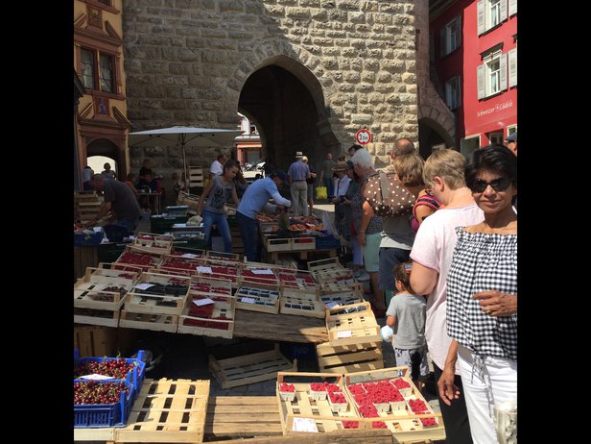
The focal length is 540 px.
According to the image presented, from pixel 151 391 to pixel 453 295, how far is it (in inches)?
89.4

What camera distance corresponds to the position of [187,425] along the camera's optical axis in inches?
123

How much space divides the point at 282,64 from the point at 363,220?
429 inches

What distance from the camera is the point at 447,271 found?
2.56 meters

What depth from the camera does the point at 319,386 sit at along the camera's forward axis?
358 centimetres

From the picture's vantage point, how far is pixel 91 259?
6629 mm

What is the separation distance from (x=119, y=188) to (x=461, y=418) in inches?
229

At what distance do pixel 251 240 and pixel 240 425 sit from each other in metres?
4.39

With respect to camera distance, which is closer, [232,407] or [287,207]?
[232,407]

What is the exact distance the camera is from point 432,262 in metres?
2.55

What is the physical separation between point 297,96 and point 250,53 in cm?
635

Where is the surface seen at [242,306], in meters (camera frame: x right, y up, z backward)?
(-0.48, -0.76, -4.88)

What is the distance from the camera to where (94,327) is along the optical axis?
431 cm

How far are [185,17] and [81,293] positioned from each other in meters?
11.0

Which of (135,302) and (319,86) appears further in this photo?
(319,86)

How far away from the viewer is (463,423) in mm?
2582

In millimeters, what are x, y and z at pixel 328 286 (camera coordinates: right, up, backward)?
(375, -733, -6133)

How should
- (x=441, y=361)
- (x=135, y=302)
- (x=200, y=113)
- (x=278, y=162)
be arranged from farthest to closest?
(x=278, y=162) → (x=200, y=113) → (x=135, y=302) → (x=441, y=361)

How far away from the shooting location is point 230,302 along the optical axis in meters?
4.86

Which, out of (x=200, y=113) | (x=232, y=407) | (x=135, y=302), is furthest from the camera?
(x=200, y=113)

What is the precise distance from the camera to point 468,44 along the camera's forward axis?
2119 centimetres

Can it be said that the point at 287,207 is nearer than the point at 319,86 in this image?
Yes

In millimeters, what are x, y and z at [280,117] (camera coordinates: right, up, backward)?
(-622, 4353, -22641)
